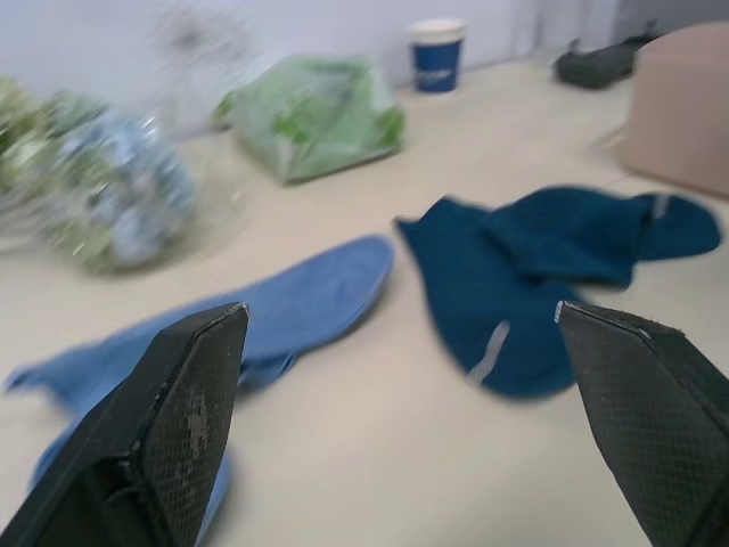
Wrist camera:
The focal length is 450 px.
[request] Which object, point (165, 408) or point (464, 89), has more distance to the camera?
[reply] It's point (464, 89).
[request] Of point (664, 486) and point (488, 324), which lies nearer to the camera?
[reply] Point (664, 486) is nearer the lens.
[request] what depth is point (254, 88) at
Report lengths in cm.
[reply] Around 48.8cm.
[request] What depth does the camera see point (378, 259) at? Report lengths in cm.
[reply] It's 30.1cm away.
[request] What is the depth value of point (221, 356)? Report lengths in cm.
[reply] Its depth is about 8.3cm.
